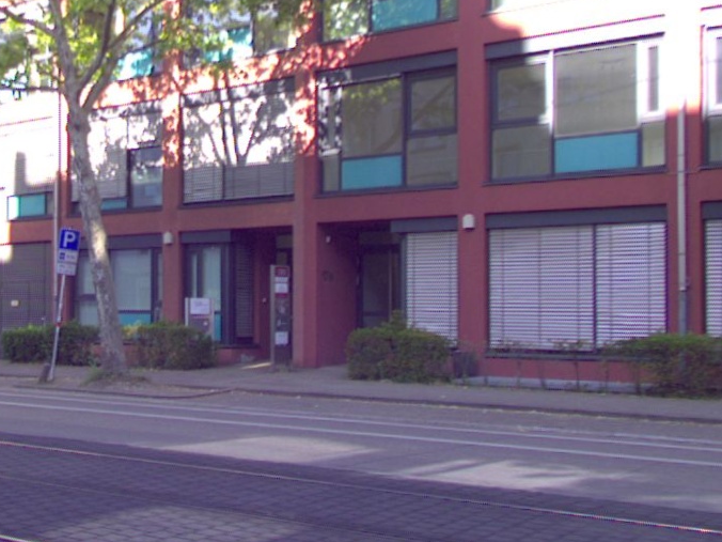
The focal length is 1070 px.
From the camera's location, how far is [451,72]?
72.8ft

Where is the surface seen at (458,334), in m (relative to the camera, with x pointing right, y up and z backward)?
(1.80, -1.19, -21.68)

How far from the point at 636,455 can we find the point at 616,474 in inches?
69.9

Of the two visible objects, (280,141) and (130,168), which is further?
(130,168)

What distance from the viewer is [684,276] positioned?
772 inches

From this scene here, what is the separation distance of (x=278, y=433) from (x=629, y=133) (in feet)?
34.5

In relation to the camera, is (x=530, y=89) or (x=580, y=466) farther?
(x=530, y=89)

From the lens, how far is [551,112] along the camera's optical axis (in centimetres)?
2567

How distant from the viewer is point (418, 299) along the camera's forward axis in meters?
22.2

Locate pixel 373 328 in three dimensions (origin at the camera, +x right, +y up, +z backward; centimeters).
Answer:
(19, -111, -2153)

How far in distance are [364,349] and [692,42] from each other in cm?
753

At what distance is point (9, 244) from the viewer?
28173 mm

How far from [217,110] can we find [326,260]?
4.42 meters

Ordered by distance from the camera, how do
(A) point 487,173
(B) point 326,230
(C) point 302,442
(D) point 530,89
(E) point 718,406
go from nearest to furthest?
(C) point 302,442
(E) point 718,406
(A) point 487,173
(B) point 326,230
(D) point 530,89

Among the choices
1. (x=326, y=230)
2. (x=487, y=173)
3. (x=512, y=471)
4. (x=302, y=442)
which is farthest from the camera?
(x=326, y=230)

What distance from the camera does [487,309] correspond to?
70.6 ft

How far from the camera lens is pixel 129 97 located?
25.9m

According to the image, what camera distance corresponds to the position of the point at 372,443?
1202 cm

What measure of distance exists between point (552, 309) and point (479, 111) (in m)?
3.94

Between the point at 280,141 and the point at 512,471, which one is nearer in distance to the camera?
the point at 512,471

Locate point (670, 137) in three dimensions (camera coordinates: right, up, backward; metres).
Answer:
(6.28, 2.73, -24.57)

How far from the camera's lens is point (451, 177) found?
88.0 feet

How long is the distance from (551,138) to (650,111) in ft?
15.0
